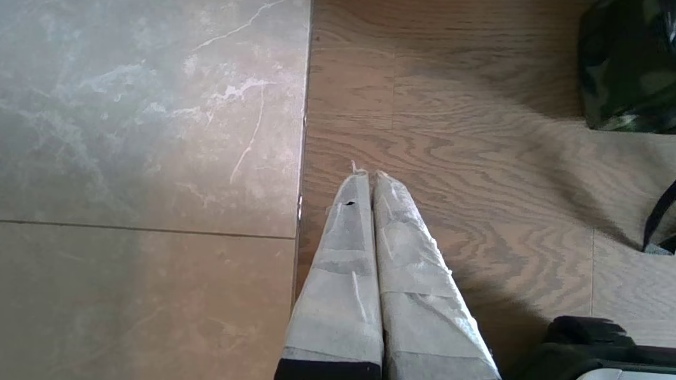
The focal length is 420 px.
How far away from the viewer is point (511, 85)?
0.637 meters

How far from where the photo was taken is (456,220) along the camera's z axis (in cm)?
61.5

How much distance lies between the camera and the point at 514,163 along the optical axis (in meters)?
0.626

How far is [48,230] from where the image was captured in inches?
22.35

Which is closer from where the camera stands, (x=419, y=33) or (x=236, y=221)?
(x=236, y=221)

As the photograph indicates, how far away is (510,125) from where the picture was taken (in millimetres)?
631

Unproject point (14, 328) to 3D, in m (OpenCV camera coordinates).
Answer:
(-0.447, 0.192, 0.554)

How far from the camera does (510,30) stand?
645 mm

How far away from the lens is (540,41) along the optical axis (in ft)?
2.112

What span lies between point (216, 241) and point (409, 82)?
14.54 inches

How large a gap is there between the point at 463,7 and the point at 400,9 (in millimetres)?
97

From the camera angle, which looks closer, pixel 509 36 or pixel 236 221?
pixel 236 221

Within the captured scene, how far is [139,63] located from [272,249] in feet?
1.103

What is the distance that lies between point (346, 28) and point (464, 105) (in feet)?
0.701

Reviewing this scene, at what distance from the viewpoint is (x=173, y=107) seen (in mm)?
605

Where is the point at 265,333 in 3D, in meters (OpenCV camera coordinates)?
(-0.102, 0.201, 0.571)

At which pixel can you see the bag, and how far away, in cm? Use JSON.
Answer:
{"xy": [623, 66], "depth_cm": 53.8}
